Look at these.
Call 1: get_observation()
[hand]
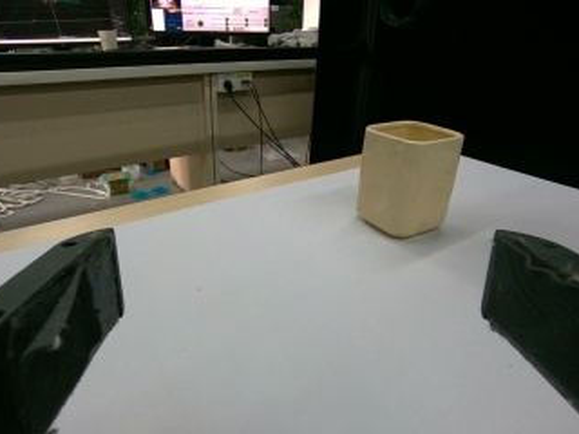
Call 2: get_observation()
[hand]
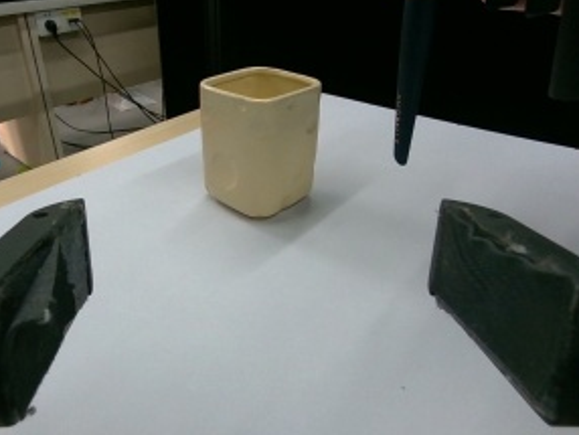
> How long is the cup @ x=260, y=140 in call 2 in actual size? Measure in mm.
138 millimeters
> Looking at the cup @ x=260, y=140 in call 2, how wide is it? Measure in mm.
97 millimeters
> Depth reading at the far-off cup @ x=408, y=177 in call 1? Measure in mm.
395 millimeters
